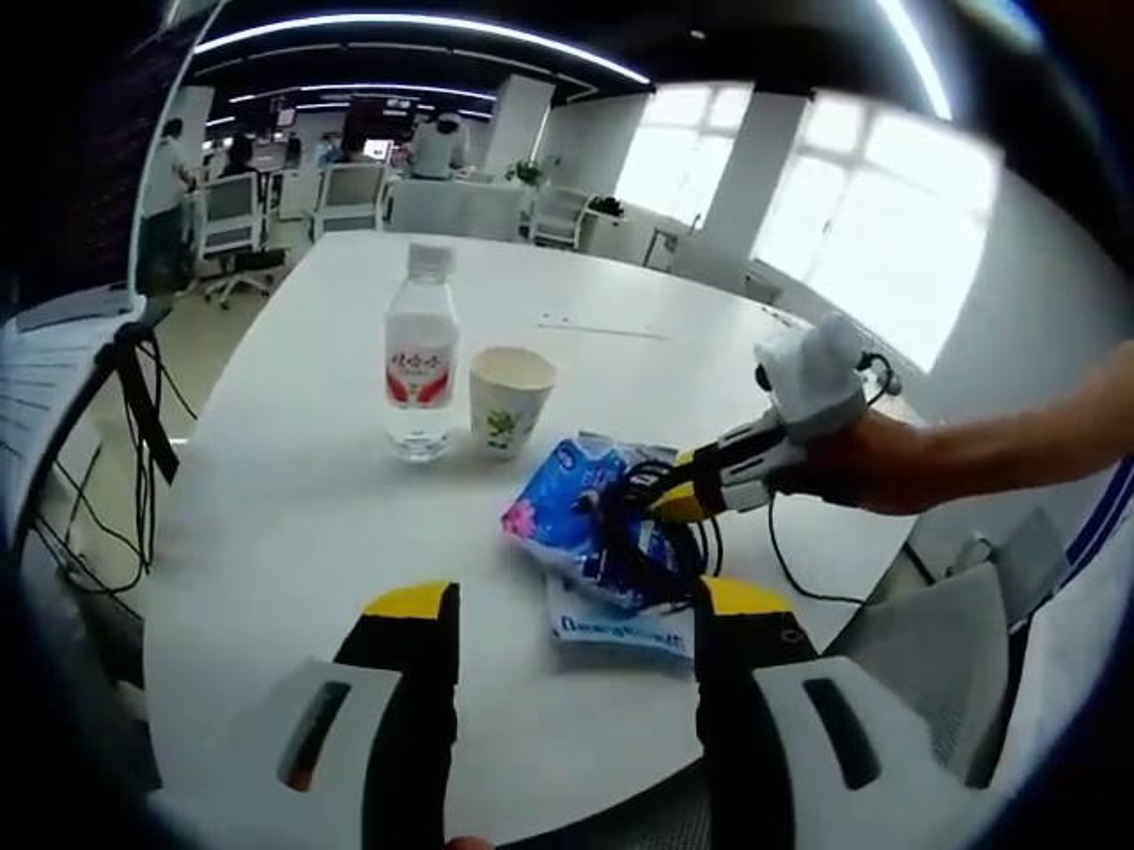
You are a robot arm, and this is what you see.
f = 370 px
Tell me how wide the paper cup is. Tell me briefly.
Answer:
The paper cup is approximately 6.1 cm in width.
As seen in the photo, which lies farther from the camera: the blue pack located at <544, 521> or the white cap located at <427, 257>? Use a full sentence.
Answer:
In this photo, of the blue pack located at <544, 521> and the white cap located at <427, 257>, the more distant one is the blue pack.
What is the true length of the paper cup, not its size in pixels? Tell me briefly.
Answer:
At its longest, the paper cup measures roughly 9.2 cm.
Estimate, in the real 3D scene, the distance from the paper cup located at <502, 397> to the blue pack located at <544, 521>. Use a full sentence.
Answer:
A string stretched from the paper cup located at <502, 397> to the blue pack located at <544, 521> would measure 9.8 cm.
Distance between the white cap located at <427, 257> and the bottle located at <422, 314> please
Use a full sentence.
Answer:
Measured point to point, the white cap located at <427, 257> and the bottle located at <422, 314> are 3.7 cm apart.
